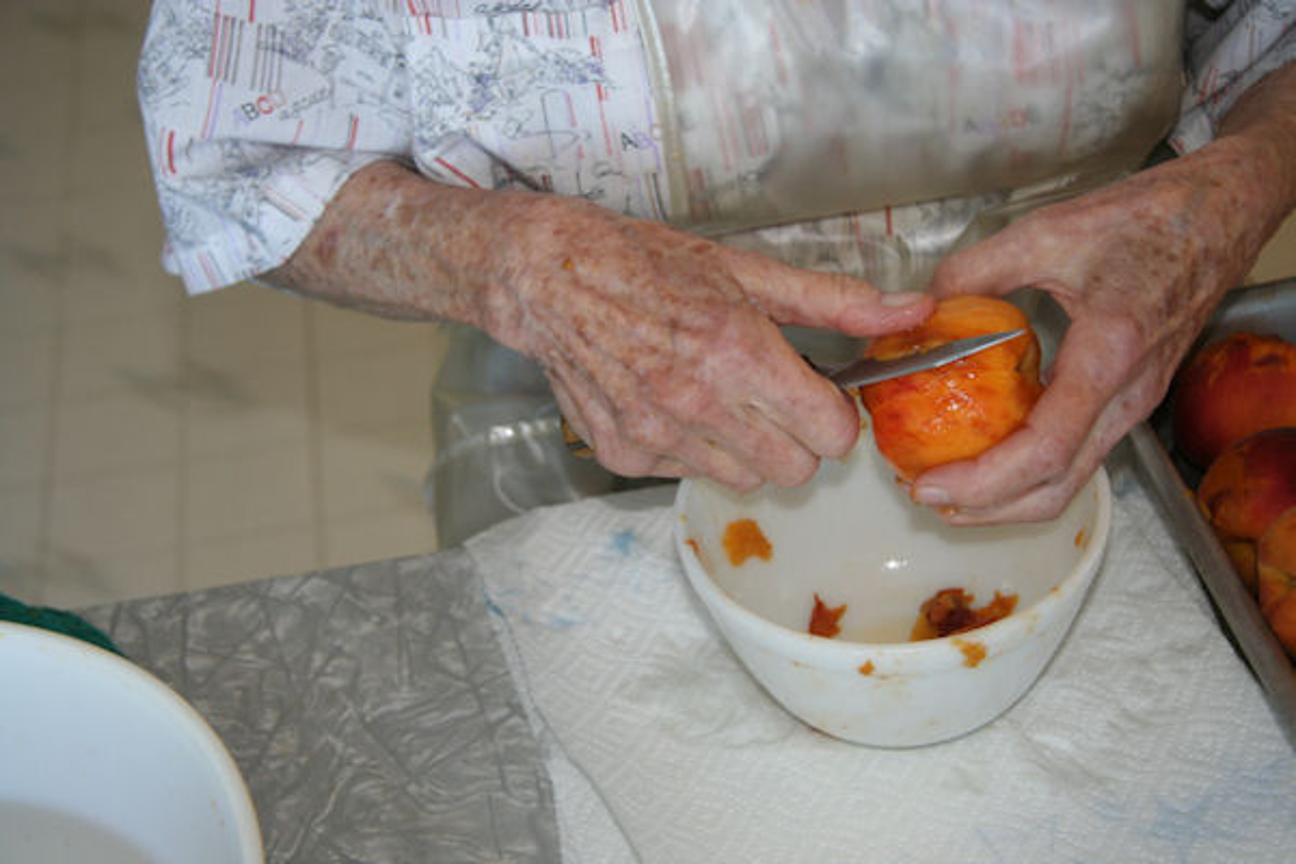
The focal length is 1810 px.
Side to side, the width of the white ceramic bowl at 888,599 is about 0.152 m.
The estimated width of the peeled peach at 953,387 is 0.071 m.
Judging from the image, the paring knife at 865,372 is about 0.170 m long.
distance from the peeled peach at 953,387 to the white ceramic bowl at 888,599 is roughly 0.128 m
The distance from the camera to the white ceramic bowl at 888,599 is 0.744 m.
